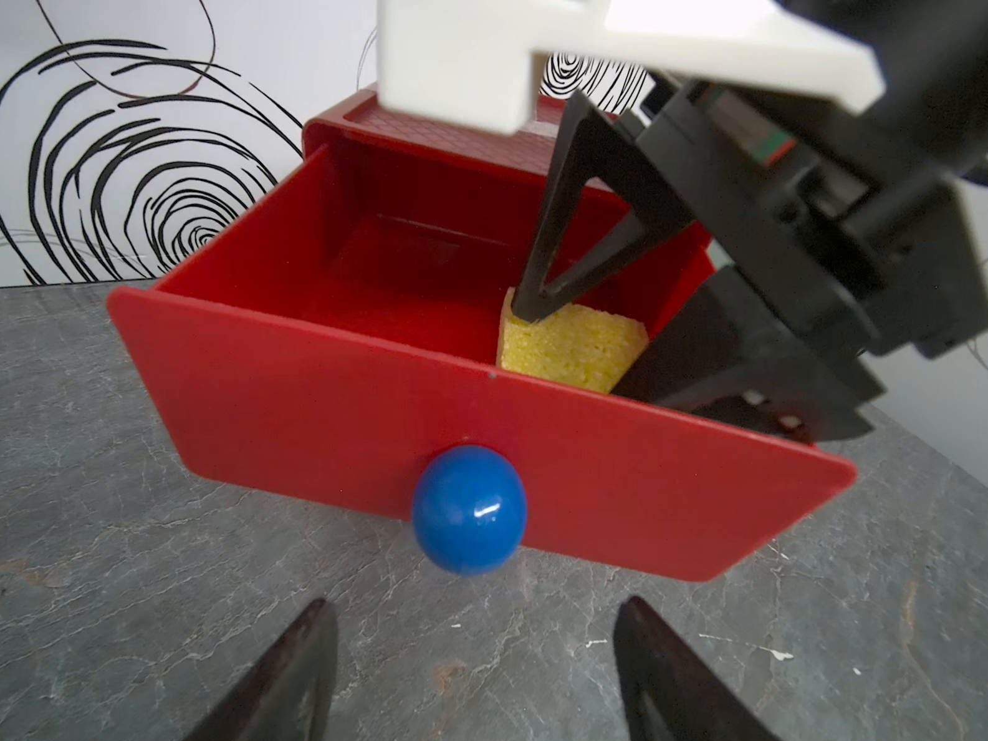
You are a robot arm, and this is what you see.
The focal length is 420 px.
Operator: Could the fingertips reach the blue knob only by traveling more than 0.055 m in a straight line?
Robot: No
Operator: From the camera's view, does the yellow sponge sit left or right of the gripper?
Robot: right
Operator: If the robot picked up the blue knob and carried it to the yellow sponge, would that object end up farther from the camera or closer to it than where it started?
Robot: farther
Operator: As seen in the frame, should the yellow sponge be carried up or down to reach the blue knob?
Robot: down
